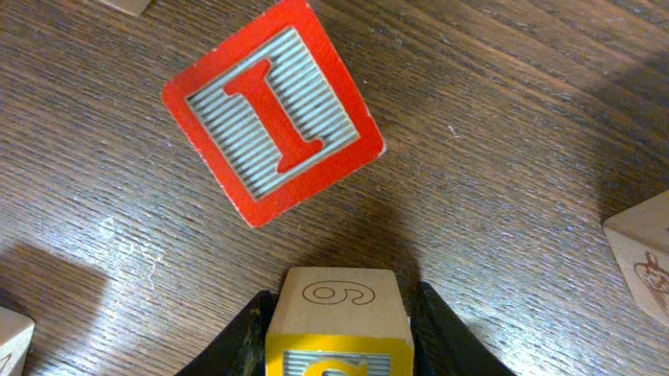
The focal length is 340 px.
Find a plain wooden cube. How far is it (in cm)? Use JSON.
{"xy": [340, 330], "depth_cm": 7.3}
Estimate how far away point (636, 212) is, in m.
0.088
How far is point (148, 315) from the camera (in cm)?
10.6
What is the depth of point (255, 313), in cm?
8.1
